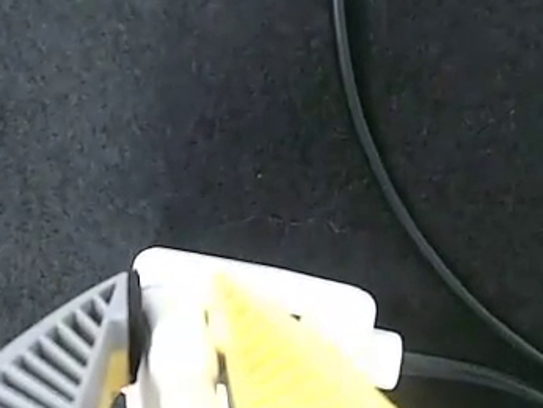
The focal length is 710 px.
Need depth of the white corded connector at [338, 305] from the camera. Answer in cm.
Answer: About 14.4cm.
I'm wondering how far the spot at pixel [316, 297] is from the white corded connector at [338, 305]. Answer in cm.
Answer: The distance is about 0.5cm.
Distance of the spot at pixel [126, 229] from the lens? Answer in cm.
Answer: The spot at pixel [126, 229] sits about 15.4cm away.
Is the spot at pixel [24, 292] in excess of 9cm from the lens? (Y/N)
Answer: Y
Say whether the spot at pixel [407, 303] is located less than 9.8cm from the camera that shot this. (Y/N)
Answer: N
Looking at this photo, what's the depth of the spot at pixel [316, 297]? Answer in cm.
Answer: Roughly 14.3cm.
